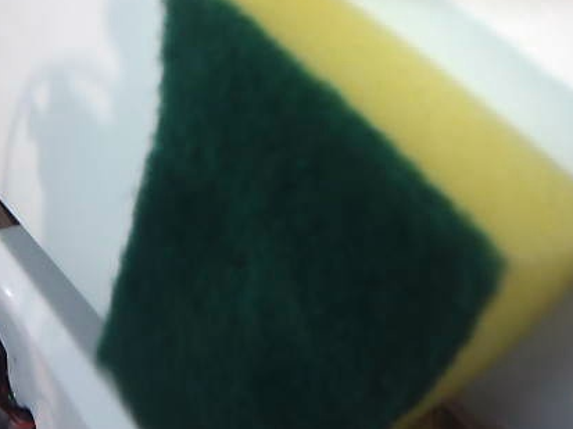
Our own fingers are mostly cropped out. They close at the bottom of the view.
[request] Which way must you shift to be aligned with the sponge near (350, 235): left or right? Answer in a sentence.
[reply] Compared with the jaws, the sponge near (350, 235) is off to the right.
